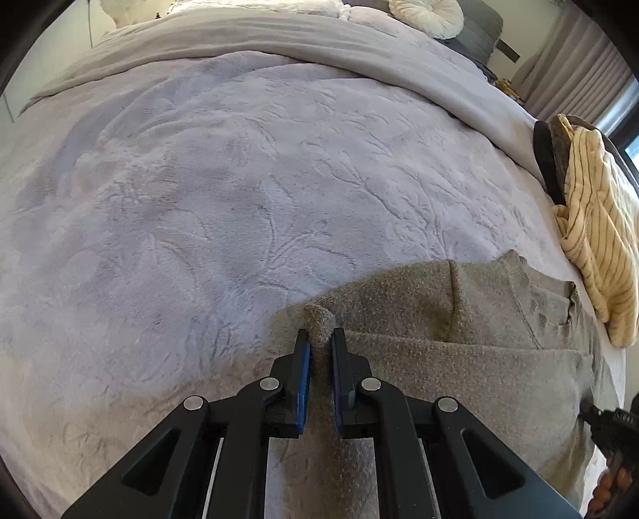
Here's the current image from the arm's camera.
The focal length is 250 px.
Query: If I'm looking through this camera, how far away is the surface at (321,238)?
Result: approx. 14.1 cm
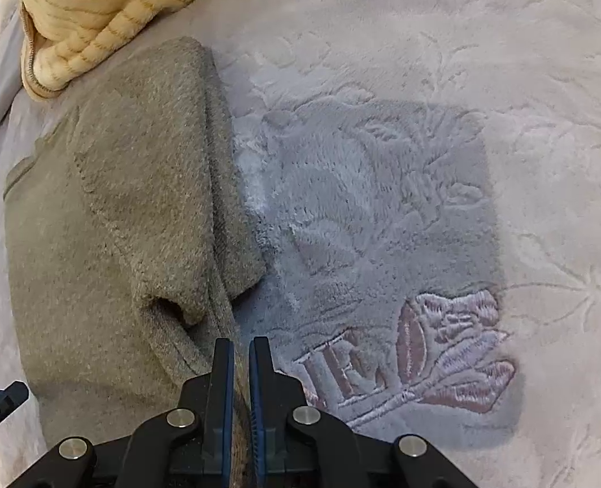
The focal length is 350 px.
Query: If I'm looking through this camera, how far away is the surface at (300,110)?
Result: approx. 14.6 cm
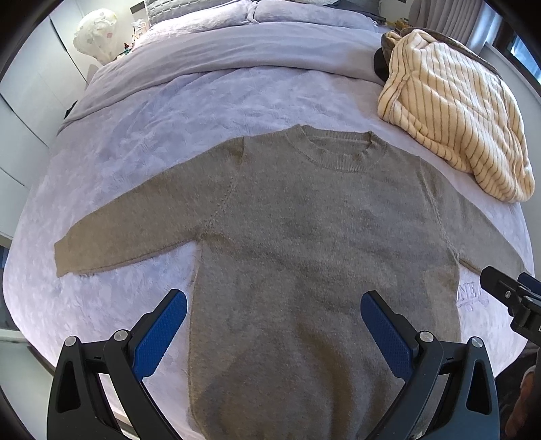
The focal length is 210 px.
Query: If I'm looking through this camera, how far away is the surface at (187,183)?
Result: approx. 31.3 cm
